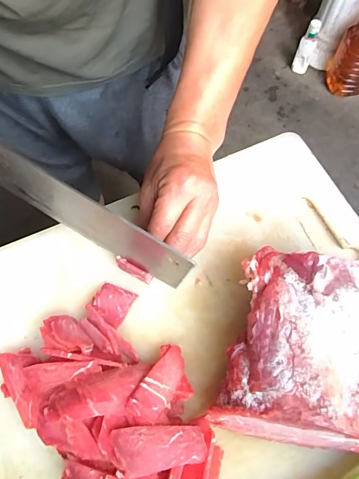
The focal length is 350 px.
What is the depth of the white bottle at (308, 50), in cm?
137.9
